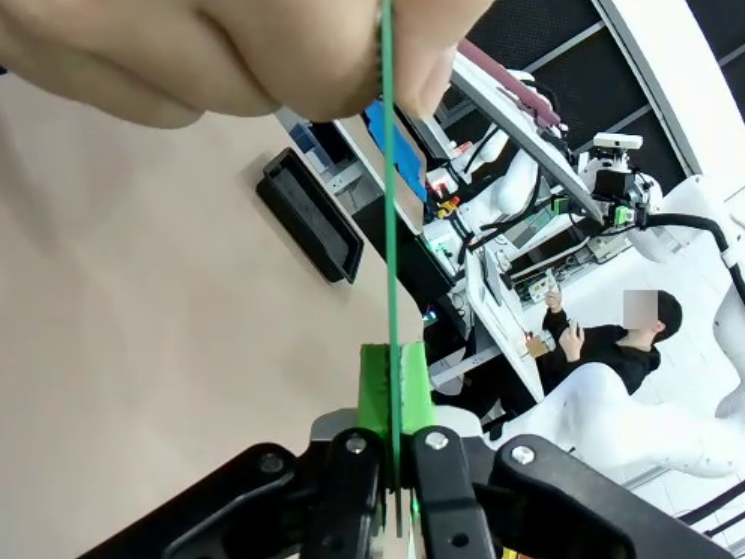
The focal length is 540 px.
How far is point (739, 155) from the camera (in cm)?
429.4
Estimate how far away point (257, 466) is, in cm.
9.9
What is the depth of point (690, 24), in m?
3.952
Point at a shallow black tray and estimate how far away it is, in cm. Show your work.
Location: (325, 236)
Opposite edges: (269, 164), (357, 272)
Apparent span = √((357 − 269)² + (272 − 164)²) = 139 px
Real span ≈ 19.1 cm
Depth = focal length × real span ÷ apparent span = 540 × 19.1 ÷ 139 = 74.2 cm
